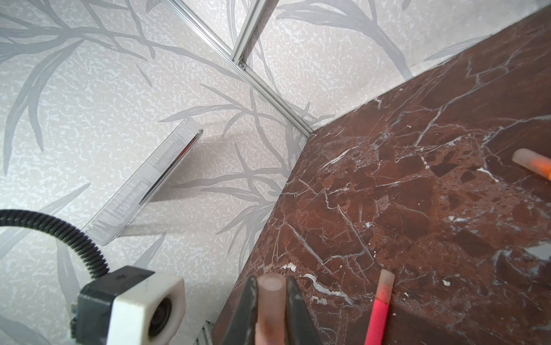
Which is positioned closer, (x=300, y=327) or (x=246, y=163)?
(x=300, y=327)

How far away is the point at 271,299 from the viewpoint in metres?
0.078

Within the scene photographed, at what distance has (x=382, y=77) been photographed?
527mm

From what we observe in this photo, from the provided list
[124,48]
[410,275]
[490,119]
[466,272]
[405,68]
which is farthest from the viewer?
[124,48]

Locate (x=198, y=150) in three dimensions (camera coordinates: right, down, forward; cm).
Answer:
(-23.3, -7.4, 64.6)

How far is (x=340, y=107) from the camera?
0.666 metres

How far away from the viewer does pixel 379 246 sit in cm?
28.7

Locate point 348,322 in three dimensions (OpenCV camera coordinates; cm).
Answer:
(10.8, 18.7, 26.2)

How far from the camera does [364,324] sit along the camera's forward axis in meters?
0.246

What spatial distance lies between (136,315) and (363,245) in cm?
30.7

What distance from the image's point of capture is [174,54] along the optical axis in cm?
65.0

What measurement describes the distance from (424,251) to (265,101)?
2.244ft

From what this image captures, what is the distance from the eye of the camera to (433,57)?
0.434 m

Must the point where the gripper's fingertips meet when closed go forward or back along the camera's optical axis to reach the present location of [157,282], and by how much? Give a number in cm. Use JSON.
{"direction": "forward", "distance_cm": 1.8}

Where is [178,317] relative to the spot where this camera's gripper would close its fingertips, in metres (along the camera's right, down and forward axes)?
(-0.053, 0.030, 0.022)

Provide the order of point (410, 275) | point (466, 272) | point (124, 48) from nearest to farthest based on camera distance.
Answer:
point (466, 272) < point (410, 275) < point (124, 48)

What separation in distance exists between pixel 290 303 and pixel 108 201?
19.90 inches

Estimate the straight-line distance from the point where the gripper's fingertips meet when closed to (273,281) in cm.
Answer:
1.6

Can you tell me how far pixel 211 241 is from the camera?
0.629 m

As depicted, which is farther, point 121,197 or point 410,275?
point 121,197

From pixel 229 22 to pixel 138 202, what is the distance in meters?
0.577

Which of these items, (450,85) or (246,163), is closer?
(450,85)

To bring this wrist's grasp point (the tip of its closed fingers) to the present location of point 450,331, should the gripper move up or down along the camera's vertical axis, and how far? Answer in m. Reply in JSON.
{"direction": "down", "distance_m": 0.089}

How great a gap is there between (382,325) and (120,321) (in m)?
0.260

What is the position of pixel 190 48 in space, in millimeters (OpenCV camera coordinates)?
(-272, -410, 676)

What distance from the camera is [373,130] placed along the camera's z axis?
0.460 metres

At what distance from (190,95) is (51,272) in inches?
22.46
